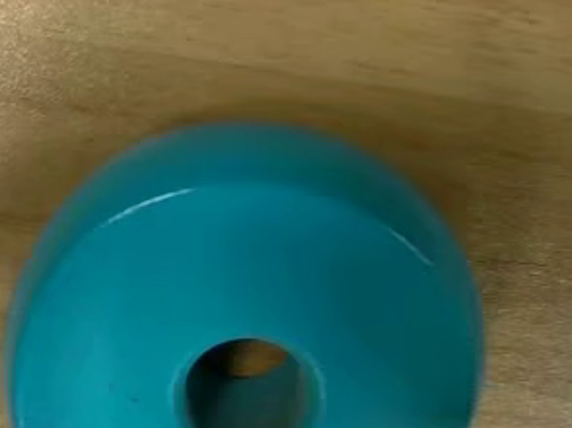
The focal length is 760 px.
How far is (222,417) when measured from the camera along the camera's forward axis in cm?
10.0

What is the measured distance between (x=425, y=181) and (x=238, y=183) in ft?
0.109

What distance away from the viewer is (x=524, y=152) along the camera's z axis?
0.106 metres

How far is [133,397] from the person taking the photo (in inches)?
3.58

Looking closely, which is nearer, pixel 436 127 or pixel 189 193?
pixel 189 193

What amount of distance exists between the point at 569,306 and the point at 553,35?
40 millimetres

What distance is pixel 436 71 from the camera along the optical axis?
101mm

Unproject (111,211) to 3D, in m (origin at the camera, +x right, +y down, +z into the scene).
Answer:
(-0.020, 0.000, 0.084)

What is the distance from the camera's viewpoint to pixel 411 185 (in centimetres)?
9.7

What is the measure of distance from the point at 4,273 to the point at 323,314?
0.047 metres

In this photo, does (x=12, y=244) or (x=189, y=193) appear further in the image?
(x=12, y=244)

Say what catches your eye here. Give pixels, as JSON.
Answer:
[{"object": "light blue ring", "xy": [123, 409]}]

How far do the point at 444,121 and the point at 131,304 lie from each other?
4.8 centimetres

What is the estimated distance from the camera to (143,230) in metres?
0.084

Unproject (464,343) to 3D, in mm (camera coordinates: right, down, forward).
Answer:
(21, 15, 93)

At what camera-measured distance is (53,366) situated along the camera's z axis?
0.089 metres

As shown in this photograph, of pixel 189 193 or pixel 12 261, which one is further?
pixel 12 261

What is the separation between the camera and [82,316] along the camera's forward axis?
8.7cm
